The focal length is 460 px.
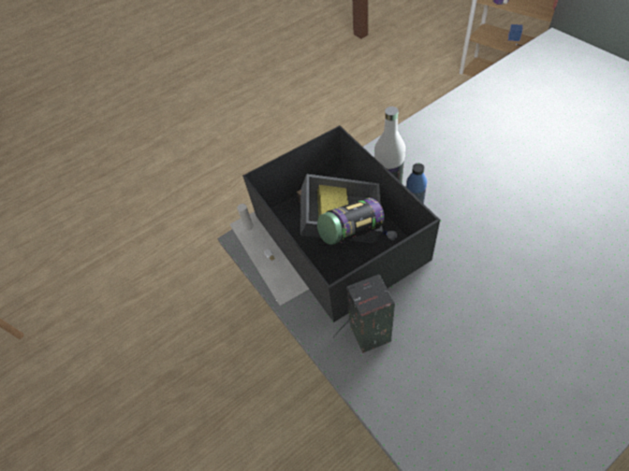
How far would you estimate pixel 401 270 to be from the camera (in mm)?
1097

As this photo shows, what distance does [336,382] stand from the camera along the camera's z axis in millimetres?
1008

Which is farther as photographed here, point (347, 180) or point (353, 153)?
point (353, 153)

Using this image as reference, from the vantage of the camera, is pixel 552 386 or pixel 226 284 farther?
pixel 226 284

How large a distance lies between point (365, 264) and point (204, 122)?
6.245ft

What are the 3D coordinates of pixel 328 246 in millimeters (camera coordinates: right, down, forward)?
(36, 28, 1215)

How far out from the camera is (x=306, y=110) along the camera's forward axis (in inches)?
100.81

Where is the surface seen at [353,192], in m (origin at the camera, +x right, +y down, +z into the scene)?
(0.101, -0.113, 1.189)

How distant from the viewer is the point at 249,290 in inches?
75.94

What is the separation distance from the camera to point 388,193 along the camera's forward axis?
1.176 metres

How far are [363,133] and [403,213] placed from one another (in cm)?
134.3

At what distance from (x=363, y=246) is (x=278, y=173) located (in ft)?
0.980

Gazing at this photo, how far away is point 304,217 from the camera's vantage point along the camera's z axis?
1095mm

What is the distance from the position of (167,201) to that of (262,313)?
821 millimetres

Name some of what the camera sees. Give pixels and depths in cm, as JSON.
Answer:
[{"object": "jar", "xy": [350, 221], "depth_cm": 99.3}, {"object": "box", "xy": [371, 313], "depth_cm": 88.9}]

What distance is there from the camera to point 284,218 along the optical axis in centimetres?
128.4

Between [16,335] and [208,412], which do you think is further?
[16,335]

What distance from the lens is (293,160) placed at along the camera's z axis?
122.4cm
